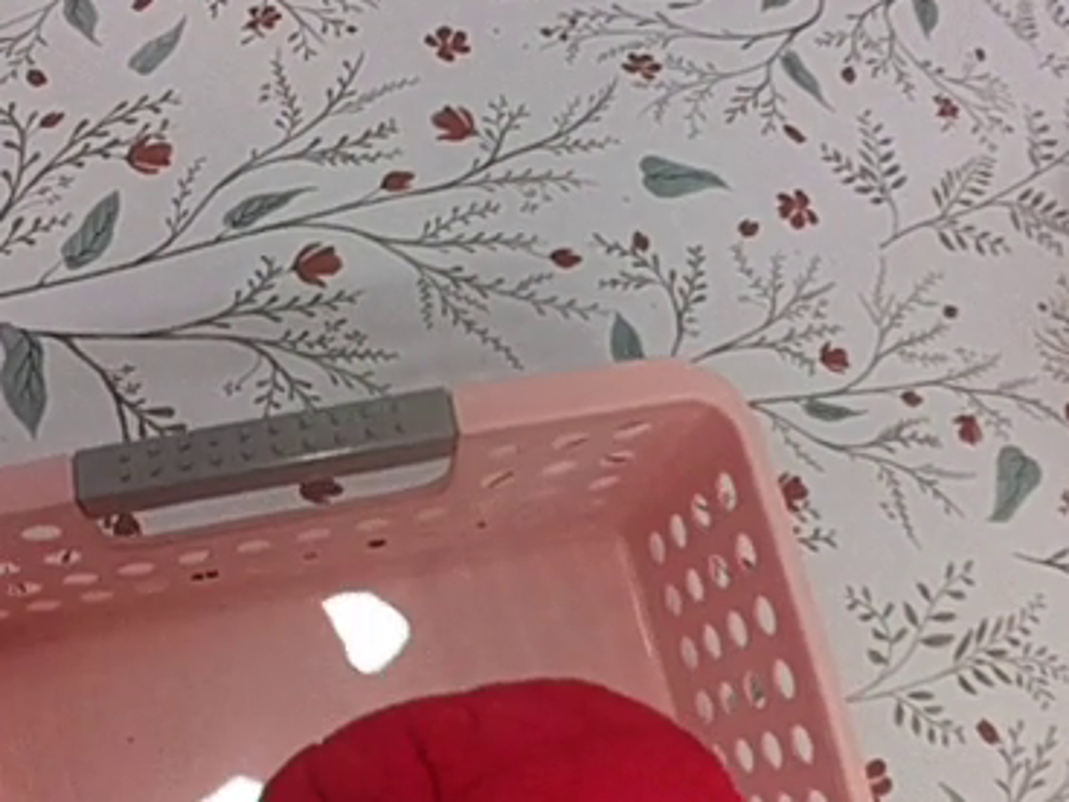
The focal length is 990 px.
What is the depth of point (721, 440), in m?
0.217
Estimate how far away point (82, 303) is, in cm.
28.8
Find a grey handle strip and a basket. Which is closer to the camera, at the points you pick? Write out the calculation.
Grey handle strip: at (381, 434), depth ≈ 19.9 cm
Basket: at (39, 675), depth ≈ 24.4 cm
Depths: 19.9 < 24.4
Answer: grey handle strip
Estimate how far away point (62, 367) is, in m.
0.280
